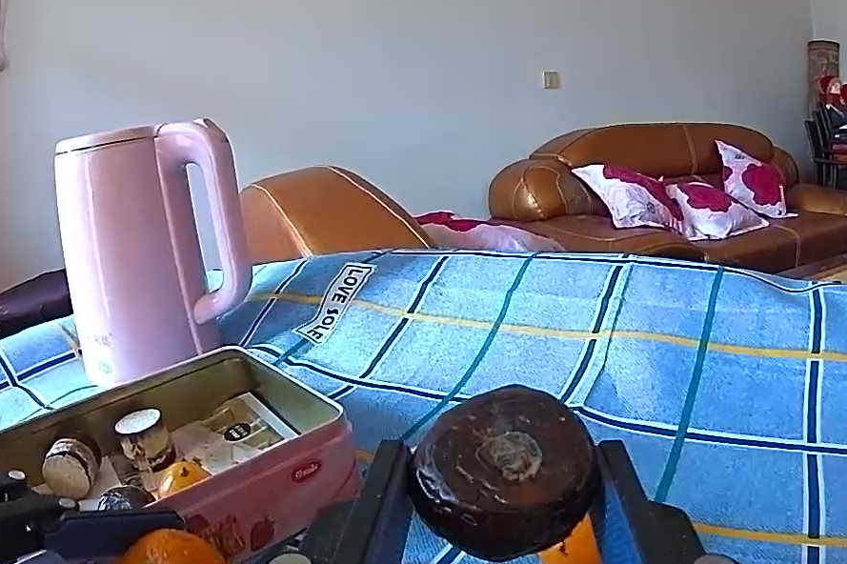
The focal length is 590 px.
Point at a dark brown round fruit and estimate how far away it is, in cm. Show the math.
Location: (507, 475)
Edge pixels: (415, 507), (591, 443)
Apparent size = √((591 − 415)² + (507 − 443)²) = 187 px
Real size ≈ 3.5 cm
Distance = focal length × real size / apparent size = 590 × 3.5 / 187 = 11.0 cm
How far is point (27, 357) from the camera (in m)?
0.430
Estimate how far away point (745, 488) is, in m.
0.266
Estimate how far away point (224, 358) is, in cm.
36.7
